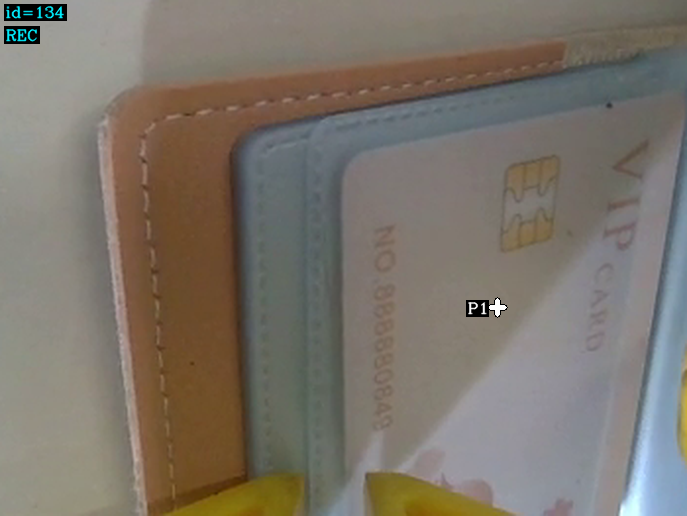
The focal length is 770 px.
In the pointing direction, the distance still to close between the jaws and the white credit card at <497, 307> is 16 millimetres.
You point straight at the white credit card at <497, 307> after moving 21 millimetres to the right and 19 millimetres up.
